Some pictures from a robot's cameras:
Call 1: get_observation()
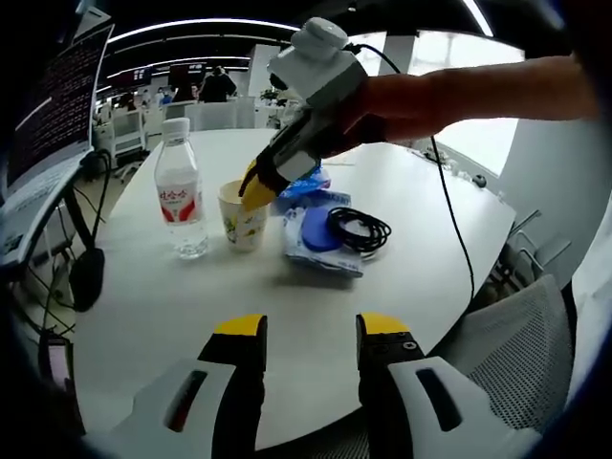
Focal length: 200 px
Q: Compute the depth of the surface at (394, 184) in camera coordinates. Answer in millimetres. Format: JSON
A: {"estimate_mm": 638}
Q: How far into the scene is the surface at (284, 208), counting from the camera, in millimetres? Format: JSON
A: {"estimate_mm": 374}
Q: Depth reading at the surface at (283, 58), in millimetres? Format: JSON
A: {"estimate_mm": 117}
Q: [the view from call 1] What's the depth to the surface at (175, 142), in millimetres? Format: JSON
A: {"estimate_mm": 157}
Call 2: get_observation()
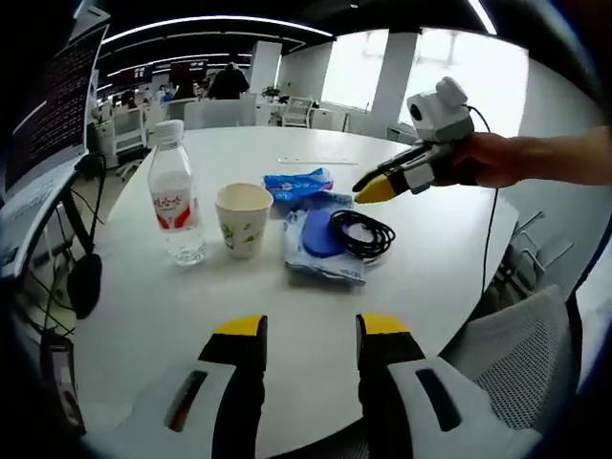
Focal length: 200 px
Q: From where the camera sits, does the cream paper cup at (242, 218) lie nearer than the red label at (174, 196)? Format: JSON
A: {"estimate": false}
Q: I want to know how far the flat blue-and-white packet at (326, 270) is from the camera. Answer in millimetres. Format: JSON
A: {"estimate_mm": 242}
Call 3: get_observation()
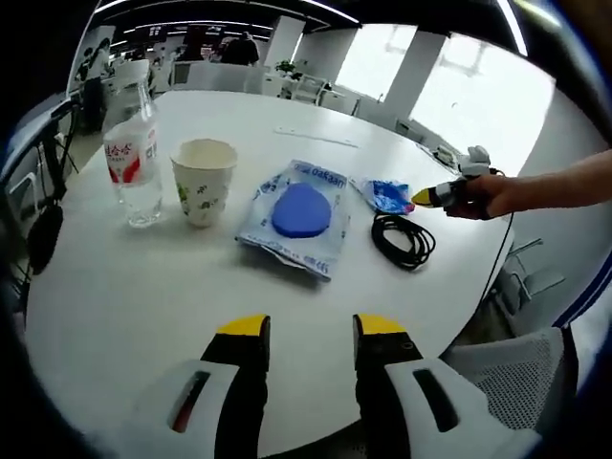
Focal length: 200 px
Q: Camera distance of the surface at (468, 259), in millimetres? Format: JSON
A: {"estimate_mm": 364}
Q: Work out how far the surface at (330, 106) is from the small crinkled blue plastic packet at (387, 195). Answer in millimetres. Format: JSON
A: {"estimate_mm": 3470}
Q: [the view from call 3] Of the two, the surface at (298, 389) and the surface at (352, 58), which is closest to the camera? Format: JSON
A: {"estimate": "surface at (298, 389)"}
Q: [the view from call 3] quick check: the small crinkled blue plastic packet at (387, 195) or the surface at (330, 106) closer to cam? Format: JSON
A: {"estimate": "small crinkled blue plastic packet at (387, 195)"}
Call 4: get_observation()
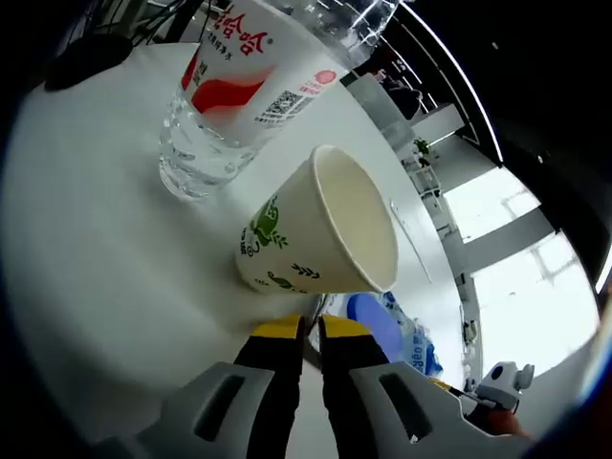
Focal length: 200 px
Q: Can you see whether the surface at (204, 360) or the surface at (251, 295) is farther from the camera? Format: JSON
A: {"estimate": "surface at (251, 295)"}
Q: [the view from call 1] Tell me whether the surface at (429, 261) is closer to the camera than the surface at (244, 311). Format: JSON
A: {"estimate": false}
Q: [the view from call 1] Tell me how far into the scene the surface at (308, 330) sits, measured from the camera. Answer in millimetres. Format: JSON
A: {"estimate_mm": 195}
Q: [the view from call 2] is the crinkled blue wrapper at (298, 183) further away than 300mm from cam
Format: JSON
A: {"estimate": true}
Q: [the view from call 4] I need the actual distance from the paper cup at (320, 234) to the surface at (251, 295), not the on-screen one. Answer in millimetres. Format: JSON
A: {"estimate_mm": 77}
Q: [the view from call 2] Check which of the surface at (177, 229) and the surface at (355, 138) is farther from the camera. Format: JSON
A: {"estimate": "surface at (355, 138)"}
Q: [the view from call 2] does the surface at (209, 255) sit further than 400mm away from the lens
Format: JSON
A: {"estimate": false}
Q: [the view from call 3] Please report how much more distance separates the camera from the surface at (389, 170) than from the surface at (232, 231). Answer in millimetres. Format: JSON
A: {"estimate_mm": 350}
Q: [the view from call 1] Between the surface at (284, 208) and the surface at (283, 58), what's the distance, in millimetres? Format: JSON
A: {"estimate_mm": 277}
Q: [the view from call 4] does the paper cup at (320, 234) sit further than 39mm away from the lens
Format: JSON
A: {"estimate": true}
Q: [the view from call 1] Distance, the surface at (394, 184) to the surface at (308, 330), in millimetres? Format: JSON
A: {"estimate_mm": 586}
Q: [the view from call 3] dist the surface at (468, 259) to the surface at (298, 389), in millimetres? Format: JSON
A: {"estimate_mm": 448}
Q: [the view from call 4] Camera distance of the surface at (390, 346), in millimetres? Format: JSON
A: {"estimate_mm": 193}
